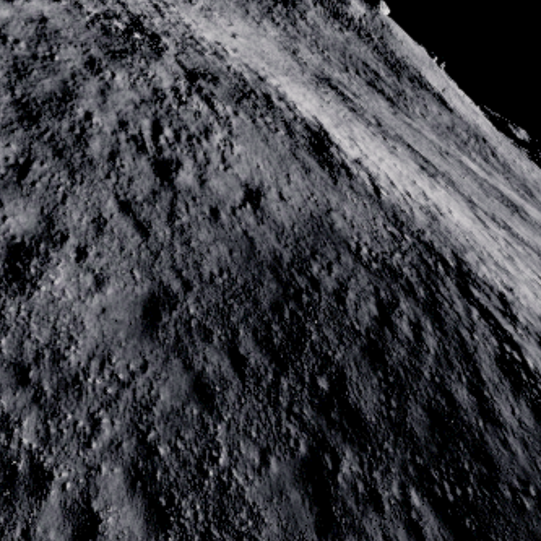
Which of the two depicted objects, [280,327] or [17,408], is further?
[280,327]

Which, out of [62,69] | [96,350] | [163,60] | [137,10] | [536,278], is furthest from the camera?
[536,278]

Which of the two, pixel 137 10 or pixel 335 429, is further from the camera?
pixel 137 10

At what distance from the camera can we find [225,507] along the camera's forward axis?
330 inches

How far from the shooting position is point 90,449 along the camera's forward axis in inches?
305

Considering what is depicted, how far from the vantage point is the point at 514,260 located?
90.4 ft

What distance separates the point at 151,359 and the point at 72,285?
199 cm

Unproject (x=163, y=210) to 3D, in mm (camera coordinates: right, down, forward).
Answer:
(-2651, -1511, 12452)

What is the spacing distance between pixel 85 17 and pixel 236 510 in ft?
58.0

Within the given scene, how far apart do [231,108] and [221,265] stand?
10208 millimetres

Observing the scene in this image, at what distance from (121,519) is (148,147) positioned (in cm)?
956

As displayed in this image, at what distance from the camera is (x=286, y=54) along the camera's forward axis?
44849 mm

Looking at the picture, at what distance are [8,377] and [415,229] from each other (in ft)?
55.6

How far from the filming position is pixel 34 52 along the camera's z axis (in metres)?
13.9

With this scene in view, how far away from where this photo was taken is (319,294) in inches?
539

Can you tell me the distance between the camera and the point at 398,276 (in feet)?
55.4

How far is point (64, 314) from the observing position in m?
8.87

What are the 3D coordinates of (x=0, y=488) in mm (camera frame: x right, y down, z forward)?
(-3437, 2702, 6757)

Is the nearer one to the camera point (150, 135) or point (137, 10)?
point (150, 135)

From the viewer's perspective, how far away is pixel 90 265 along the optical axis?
9.92 meters

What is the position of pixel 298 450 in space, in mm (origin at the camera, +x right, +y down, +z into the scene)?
(417, 3075, 9922)

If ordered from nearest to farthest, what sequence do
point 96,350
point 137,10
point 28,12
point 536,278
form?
point 96,350 < point 28,12 < point 137,10 < point 536,278

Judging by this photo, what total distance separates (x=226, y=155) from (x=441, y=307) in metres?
8.12
